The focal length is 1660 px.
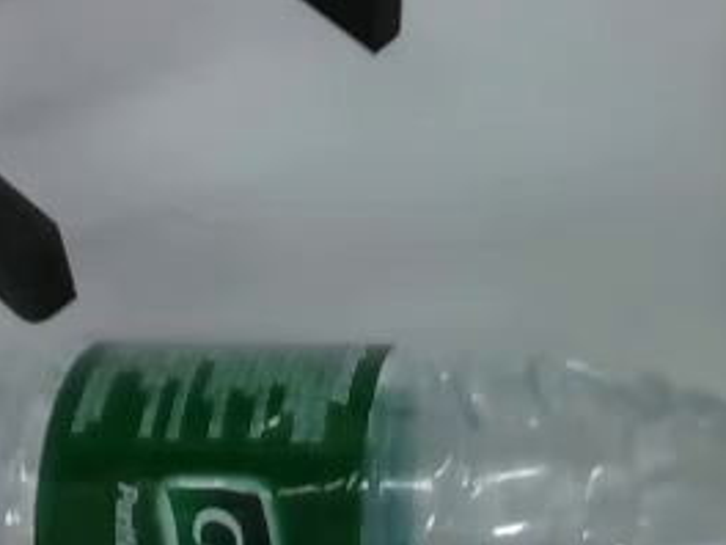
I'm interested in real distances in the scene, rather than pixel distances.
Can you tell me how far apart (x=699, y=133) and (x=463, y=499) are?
0.454 ft

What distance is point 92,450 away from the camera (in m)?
0.268

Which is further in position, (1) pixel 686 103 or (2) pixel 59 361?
(1) pixel 686 103

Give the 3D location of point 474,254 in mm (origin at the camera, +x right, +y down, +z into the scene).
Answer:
(24, -4, 357)

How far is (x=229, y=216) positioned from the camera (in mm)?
376

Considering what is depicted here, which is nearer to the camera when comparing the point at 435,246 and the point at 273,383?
the point at 273,383

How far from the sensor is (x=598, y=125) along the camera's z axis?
37.4 centimetres

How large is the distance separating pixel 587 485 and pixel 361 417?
0.038 metres

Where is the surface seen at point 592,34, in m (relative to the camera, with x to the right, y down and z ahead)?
(0.054, -0.056, 0.392)

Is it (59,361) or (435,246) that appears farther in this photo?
(435,246)

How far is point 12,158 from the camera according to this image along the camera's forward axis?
0.399 metres

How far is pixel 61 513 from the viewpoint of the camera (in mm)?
265

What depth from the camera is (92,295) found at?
1.210 feet

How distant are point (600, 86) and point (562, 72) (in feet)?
0.033

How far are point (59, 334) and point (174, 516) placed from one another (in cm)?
11.1

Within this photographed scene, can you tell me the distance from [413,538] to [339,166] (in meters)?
0.138

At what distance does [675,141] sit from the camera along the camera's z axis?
366 mm

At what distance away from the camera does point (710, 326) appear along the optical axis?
1.094 feet

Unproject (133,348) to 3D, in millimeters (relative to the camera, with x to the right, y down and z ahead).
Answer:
(-39, 13, 286)

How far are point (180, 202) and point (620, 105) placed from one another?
10.2cm

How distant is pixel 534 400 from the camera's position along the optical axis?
0.880 ft
